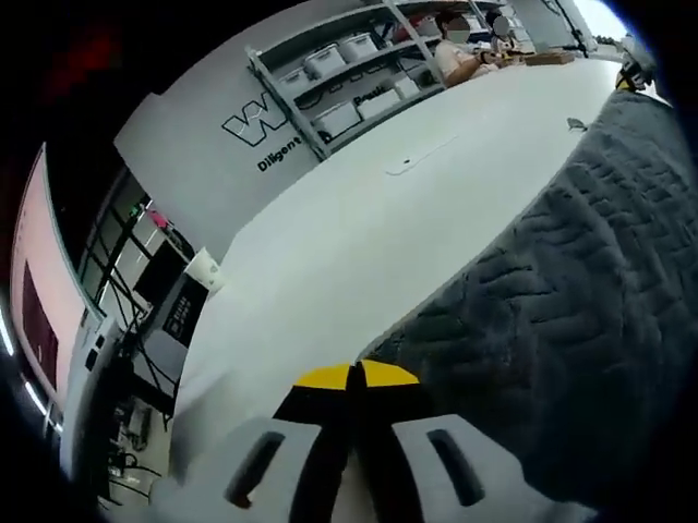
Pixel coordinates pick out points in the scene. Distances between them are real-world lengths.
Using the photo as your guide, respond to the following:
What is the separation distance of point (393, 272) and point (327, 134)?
2205 millimetres

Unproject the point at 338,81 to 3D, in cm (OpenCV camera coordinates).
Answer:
(-17.2, -204.5, 203.2)

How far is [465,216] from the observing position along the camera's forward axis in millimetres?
162

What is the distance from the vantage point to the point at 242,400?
0.154 m

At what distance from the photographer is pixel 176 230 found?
185.4 centimetres

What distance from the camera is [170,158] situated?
5.593 ft

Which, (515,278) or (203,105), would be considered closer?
(515,278)

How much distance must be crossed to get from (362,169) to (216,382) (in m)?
0.409

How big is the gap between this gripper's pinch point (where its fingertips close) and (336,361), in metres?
0.020

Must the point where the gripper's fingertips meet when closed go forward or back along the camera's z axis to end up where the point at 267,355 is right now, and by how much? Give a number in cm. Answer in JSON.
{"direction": "forward", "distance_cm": 5.6}

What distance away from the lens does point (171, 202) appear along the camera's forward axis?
6.066 ft

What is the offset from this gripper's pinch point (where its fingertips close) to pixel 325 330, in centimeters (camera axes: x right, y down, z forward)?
(-1.8, 0.0, 3.9)

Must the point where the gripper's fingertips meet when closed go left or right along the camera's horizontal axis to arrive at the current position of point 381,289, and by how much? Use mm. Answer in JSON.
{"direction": "right", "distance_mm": 22}

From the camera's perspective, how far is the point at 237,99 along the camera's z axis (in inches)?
70.24

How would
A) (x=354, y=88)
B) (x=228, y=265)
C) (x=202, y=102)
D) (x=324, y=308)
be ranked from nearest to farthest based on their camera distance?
(x=324, y=308) < (x=228, y=265) < (x=202, y=102) < (x=354, y=88)

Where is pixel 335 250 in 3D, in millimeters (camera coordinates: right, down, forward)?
(-19, -12, 241)

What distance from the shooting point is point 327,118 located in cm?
186.4

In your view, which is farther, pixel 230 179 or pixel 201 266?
pixel 230 179

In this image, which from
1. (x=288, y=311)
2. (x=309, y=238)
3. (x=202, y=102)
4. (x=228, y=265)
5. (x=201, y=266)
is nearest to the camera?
(x=288, y=311)

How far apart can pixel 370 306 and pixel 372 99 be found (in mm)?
2326

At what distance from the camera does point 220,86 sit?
1.636 metres

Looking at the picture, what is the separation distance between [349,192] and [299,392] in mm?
319

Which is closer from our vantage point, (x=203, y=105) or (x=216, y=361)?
(x=216, y=361)

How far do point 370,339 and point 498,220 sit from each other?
119mm

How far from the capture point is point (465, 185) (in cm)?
19.0

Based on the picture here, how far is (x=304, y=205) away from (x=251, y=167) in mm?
2161

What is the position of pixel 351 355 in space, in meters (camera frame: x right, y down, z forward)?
(-0.001, 0.058, 0.134)
